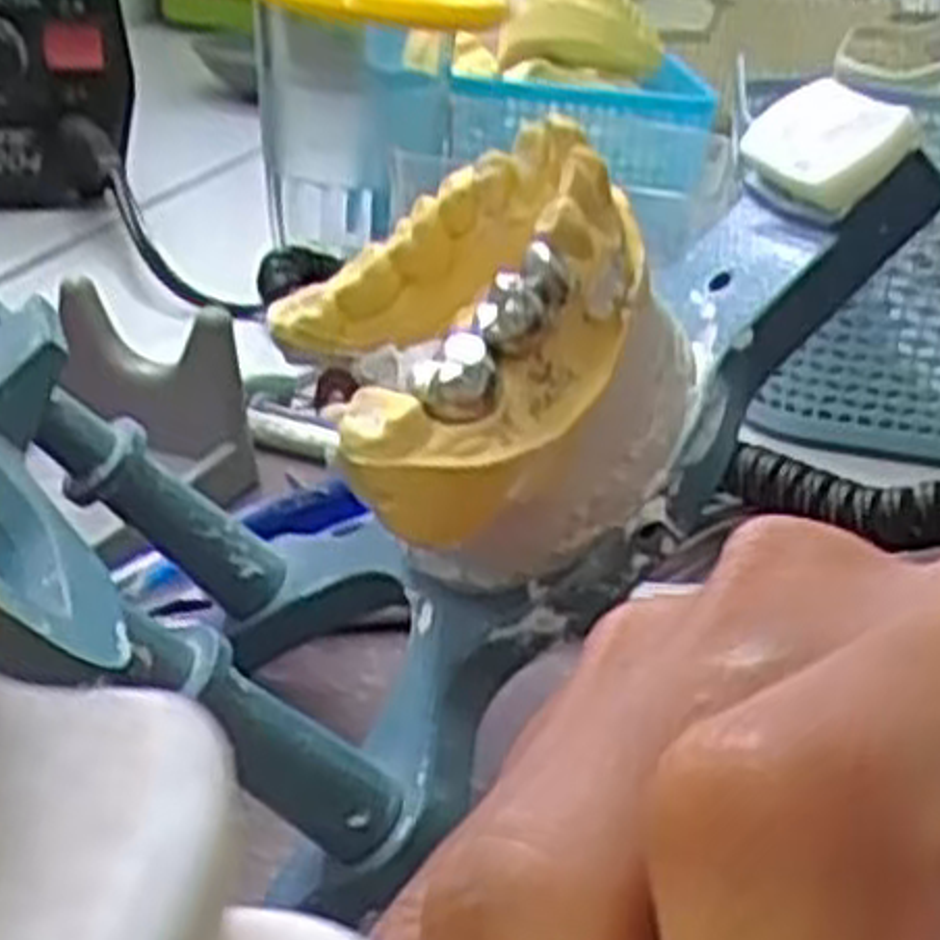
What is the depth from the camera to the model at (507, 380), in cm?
22.2
